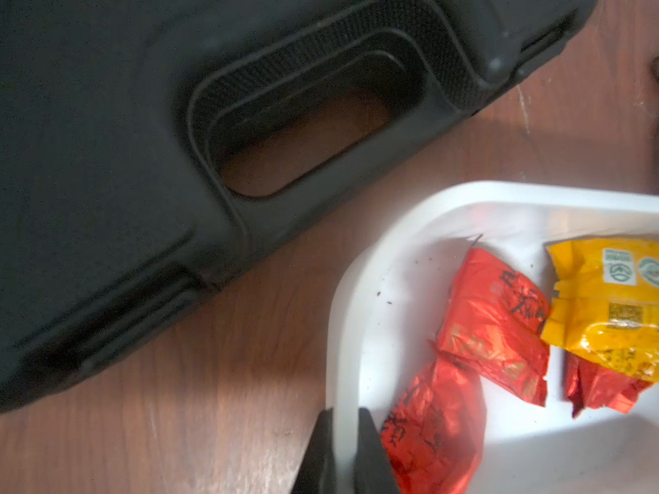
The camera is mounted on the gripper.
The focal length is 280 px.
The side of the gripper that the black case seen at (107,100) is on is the left.
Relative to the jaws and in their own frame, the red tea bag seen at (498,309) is 7.4 centimetres to the right, 0.5 centimetres up and 4.9 centimetres forward.
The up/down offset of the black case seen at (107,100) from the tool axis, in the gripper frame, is 8.9 centimetres up.
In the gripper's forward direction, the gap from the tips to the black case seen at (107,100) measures 1.0 centimetres.
